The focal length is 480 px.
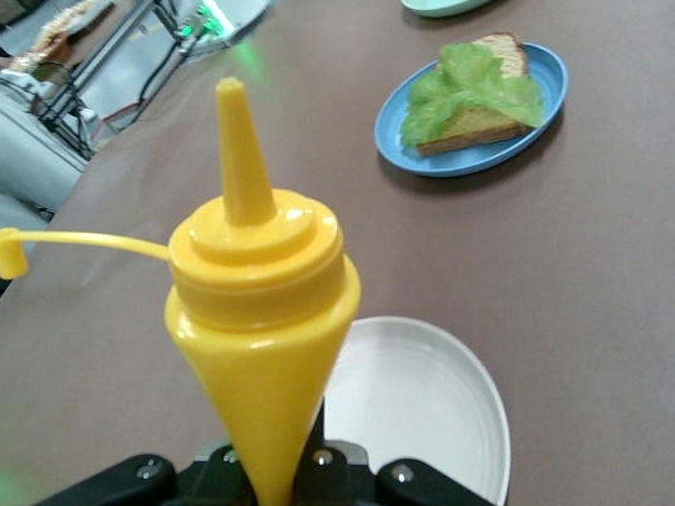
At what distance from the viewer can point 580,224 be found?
15.14 inches

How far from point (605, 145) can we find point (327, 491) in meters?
0.41

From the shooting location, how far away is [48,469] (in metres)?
0.50

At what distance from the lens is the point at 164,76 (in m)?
1.01

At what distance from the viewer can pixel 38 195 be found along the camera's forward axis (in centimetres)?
102.8

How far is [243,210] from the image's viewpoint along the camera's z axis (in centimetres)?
9.4

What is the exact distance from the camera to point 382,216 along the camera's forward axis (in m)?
0.49

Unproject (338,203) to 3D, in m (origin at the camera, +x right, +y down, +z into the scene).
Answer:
(0.001, -0.054, 0.529)

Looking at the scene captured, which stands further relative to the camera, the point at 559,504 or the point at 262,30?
the point at 262,30

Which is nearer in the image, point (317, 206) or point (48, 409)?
point (317, 206)

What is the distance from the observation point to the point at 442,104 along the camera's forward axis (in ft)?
1.58

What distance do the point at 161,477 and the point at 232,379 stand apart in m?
0.03

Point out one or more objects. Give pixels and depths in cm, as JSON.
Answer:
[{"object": "blue plate", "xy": [459, 167], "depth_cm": 44.9}, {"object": "beige plate", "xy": [422, 406], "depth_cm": 35.4}, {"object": "bottle", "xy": [260, 307], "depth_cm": 9.1}]

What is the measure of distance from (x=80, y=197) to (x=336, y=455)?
0.88m

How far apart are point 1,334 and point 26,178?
432 millimetres

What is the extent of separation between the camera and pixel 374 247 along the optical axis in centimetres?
47.0

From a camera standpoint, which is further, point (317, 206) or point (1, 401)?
point (1, 401)

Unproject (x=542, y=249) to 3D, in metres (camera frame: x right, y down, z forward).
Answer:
(0.163, -0.003, 0.388)
